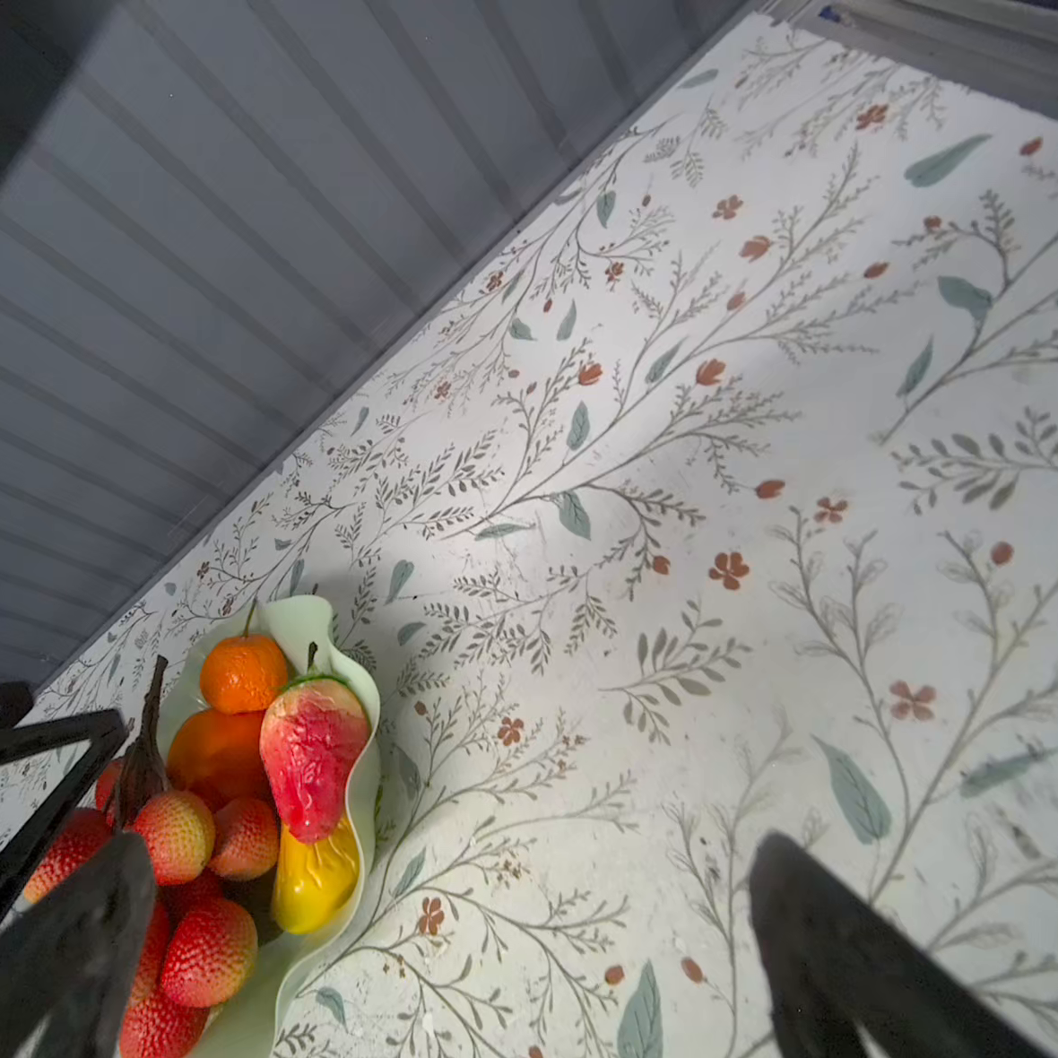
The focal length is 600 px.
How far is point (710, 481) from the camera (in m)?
0.292
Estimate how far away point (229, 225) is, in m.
0.467
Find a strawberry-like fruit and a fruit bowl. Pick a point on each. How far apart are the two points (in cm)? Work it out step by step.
Strawberry-like fruit: at (211, 954), depth ≈ 26.2 cm
Fruit bowl: at (241, 1033), depth ≈ 26.9 cm
Offset in the image plane ≈ 3.9 cm
Depth offset = 26.9 − 26.2 = 0.7 cm
Total distance = √(offset in the image plane² + depth offset²) = √(3.9² + 0.7²) = 4.0 cm
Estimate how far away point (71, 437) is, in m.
0.557
